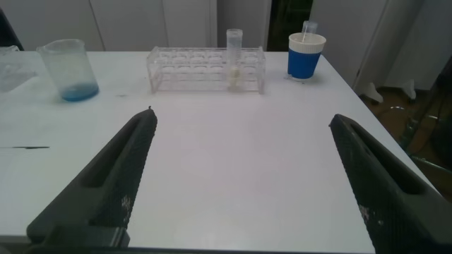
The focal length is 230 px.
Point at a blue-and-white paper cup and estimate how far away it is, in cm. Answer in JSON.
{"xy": [305, 50], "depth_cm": 47.8}
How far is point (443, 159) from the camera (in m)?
1.239
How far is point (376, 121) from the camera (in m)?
0.403
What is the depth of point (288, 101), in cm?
45.8
